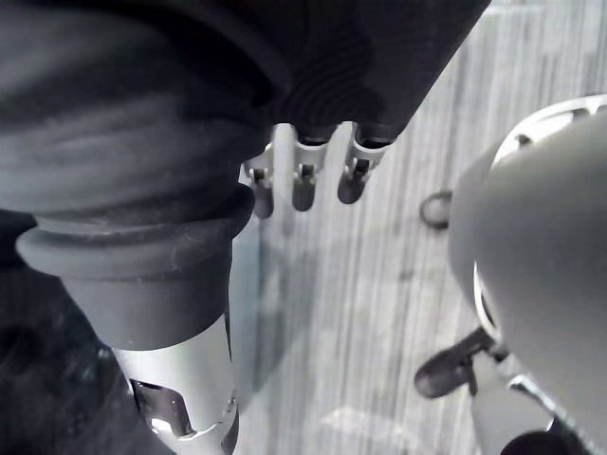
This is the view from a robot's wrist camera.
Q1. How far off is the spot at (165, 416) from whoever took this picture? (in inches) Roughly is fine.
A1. 3 in, roughly.

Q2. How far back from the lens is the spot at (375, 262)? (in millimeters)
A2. It's 618 mm away.

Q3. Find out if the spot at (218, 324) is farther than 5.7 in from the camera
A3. No.

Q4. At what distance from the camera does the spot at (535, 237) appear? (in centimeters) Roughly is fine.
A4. Roughly 14 cm from the viewpoint.

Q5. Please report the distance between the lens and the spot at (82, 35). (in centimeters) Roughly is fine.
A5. The spot at (82, 35) sits about 3 cm away.

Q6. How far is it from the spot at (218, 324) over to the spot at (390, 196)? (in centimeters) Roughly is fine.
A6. Somewhere around 58 cm.

